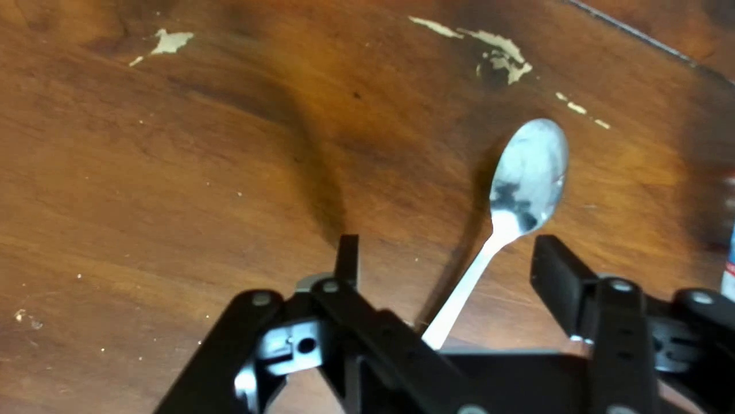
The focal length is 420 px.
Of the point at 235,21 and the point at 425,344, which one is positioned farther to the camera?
the point at 235,21

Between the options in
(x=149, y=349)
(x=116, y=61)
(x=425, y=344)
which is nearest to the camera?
(x=425, y=344)

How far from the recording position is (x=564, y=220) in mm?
181

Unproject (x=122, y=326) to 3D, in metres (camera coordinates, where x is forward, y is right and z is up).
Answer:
(0.177, -0.105, -0.049)

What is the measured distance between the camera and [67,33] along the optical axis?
0.481 ft

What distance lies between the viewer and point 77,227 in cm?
16.5

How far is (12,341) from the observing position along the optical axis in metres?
0.175

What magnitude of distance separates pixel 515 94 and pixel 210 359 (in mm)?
141

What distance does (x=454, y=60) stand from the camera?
0.524 feet

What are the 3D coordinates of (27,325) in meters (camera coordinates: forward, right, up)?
(0.173, -0.141, -0.048)

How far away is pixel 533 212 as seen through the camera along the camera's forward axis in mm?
174

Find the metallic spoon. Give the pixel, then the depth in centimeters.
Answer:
(506, 227), 17.7 centimeters

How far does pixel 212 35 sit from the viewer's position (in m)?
0.151

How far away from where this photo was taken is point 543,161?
0.169 meters

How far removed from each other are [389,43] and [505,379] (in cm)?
12.1

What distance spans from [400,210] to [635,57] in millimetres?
109

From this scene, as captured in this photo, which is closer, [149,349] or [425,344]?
[425,344]

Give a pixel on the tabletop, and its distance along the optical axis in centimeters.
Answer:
(172, 201), 16.5 centimeters

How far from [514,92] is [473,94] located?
1.6 centimetres
